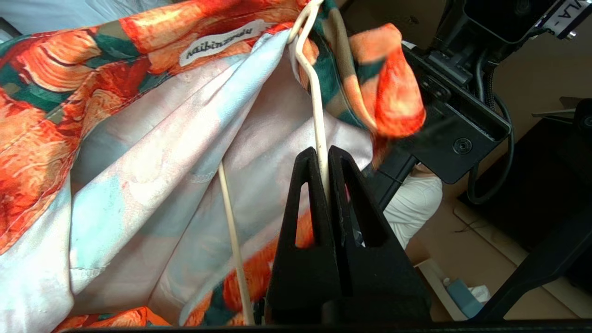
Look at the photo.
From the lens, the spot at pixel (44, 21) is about 1.3m away.
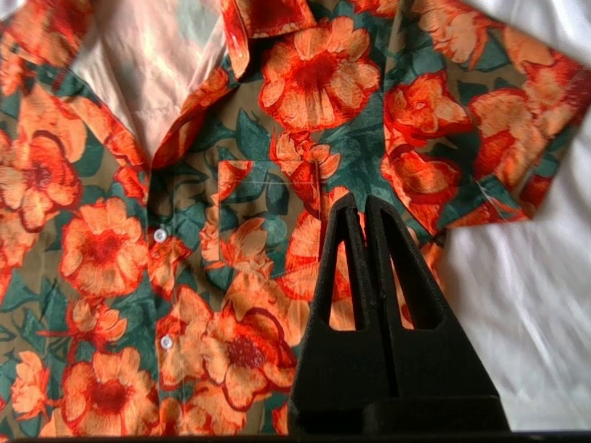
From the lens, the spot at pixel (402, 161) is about 0.3m away.
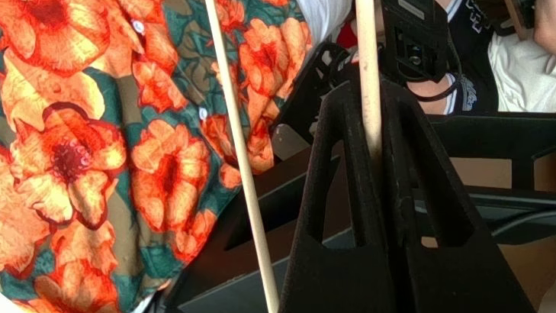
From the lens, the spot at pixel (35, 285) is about 0.4m away.
